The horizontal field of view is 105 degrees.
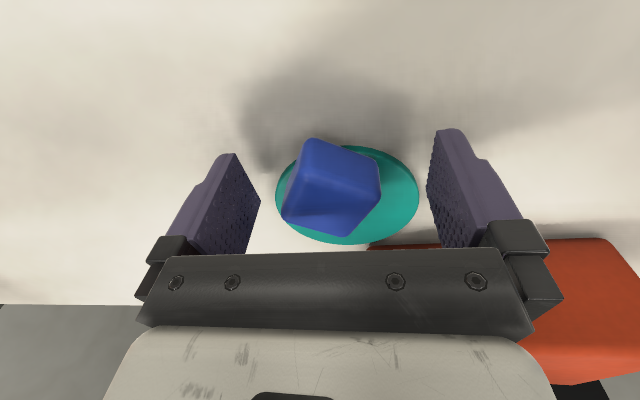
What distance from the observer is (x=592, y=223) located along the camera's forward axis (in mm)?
176

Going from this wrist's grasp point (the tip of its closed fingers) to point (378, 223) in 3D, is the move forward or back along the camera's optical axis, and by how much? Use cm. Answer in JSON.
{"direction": "forward", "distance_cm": 5.5}

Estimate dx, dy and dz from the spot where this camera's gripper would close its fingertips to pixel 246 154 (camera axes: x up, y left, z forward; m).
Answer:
(0.013, 0.052, 0.022)

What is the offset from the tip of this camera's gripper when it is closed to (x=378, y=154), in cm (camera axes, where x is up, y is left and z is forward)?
(1.1, -2.6, 0.9)

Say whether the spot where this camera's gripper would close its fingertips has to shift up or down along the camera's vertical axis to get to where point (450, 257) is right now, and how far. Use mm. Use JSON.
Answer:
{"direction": "down", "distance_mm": 29}

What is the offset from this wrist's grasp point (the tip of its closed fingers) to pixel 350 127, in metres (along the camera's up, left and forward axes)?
(0.024, -0.009, 0.002)

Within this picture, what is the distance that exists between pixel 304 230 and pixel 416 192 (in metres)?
0.09

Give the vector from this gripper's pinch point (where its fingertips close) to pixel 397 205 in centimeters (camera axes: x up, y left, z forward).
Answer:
(-1.9, -4.5, 3.8)

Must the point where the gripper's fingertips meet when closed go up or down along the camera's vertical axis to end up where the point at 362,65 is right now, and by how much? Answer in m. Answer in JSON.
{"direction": "up", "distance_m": 0.044}

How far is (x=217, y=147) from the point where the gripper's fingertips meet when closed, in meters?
0.07

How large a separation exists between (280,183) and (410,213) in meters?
0.09

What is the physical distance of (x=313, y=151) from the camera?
0.393ft

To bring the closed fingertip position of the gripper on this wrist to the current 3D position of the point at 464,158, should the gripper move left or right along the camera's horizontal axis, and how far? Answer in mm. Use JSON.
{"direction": "right", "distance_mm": 46}

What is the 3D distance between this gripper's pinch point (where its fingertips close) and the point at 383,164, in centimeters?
3.2

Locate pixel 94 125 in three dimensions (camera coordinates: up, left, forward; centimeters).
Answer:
(4.3, 13.1, 14.4)

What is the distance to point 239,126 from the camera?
13.7 centimetres

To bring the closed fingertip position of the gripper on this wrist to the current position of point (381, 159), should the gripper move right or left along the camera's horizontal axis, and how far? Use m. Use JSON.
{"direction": "right", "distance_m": 0.028}

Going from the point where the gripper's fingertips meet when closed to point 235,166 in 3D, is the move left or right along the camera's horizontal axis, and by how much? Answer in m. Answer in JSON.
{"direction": "left", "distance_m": 0.049}

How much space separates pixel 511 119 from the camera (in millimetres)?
123

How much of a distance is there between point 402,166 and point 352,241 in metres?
0.08
